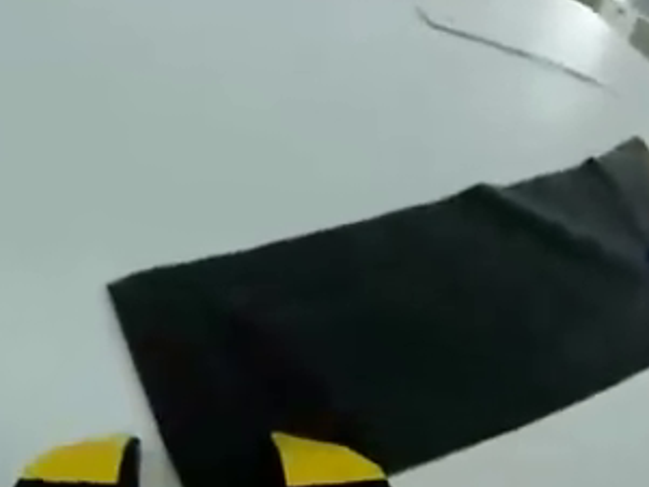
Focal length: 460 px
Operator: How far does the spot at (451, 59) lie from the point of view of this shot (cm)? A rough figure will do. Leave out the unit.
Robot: 36
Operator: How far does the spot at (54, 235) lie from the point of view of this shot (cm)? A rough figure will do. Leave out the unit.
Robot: 16
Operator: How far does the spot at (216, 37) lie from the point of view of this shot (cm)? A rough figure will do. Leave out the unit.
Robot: 29
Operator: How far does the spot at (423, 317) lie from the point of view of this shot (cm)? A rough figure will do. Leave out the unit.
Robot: 17
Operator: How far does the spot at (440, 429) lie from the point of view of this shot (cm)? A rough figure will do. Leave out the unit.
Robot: 15
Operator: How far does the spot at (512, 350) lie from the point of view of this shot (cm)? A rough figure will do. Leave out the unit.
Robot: 18
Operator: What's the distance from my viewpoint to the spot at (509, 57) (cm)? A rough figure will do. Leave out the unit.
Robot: 41
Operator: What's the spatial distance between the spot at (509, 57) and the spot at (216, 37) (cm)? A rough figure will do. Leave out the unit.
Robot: 29
